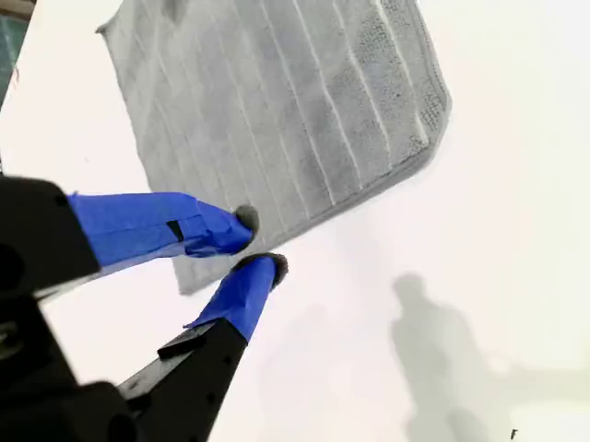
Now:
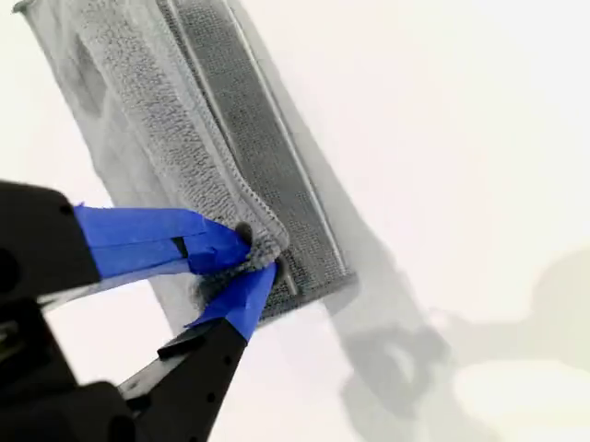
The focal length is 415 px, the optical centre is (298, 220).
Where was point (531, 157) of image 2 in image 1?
out of view
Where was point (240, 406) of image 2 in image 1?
[328, 380]
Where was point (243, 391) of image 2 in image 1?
[334, 367]
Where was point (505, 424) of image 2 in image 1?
out of view
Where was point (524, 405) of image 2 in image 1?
out of view
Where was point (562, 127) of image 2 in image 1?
out of view
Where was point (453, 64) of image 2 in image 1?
out of view
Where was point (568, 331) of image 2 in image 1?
out of view
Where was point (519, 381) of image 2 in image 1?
out of view
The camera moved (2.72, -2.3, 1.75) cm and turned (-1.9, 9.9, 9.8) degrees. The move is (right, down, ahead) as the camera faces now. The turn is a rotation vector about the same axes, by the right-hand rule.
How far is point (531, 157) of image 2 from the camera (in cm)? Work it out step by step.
In image 1: out of view, so can't triangulate
Depth by eye ≈ 16.2 cm
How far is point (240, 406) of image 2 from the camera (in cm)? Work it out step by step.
In image 1: (328, 380)
Lens distortion: small
Without the rotation = (328, 380) rotated by (1.9, -9.9, -9.8) degrees = (282, 363)
Parallax in y = 363 − 406 = -43 px
Pixels from centre = 363 − 220 = 143 px
Depth = (focal length × move down − pixels from centre × move ahead) ÷ parallax = (415 × (-2.3) − 143 × 1.75) ÷ (-43) = (-954.5 − 250.25) ÷ (-43) = -1204.75 ÷ (-43) = 28.0 cm
